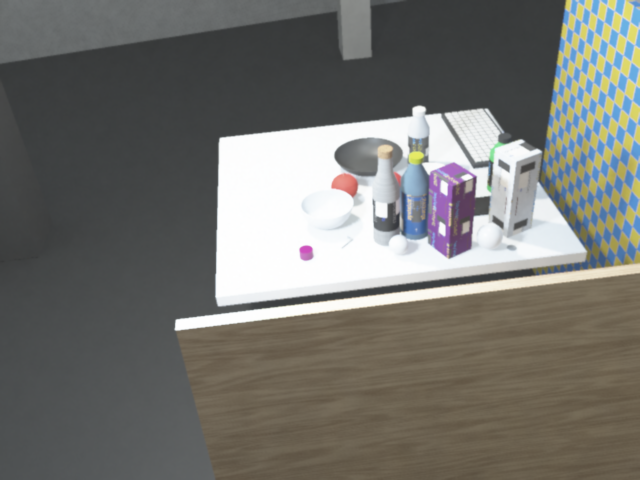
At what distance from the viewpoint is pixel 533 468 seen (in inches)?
50.01

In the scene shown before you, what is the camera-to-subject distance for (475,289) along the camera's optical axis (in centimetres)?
100.2

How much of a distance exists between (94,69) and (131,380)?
8.694 ft

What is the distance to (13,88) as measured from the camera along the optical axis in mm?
4016

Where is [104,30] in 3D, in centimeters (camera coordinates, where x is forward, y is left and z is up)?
(440.6, 138.0, 134.2)

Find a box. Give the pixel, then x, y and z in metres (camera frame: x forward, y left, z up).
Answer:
(514, 187), at (1.450, -0.410, 0.111)

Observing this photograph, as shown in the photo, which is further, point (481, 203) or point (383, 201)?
point (481, 203)

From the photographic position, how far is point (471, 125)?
1.93 metres

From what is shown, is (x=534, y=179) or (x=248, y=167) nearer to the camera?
(x=534, y=179)

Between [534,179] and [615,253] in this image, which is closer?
[534,179]

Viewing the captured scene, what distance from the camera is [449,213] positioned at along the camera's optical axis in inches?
55.61

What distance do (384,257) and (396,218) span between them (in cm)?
8.9

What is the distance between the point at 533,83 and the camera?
3.60 m

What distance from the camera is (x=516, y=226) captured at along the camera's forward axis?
152.1 centimetres

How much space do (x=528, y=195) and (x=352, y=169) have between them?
0.49 meters

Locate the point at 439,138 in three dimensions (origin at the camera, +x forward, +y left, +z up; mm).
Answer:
(1913, -332, 282)

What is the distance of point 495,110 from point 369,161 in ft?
5.79

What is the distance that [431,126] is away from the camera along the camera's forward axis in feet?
6.47
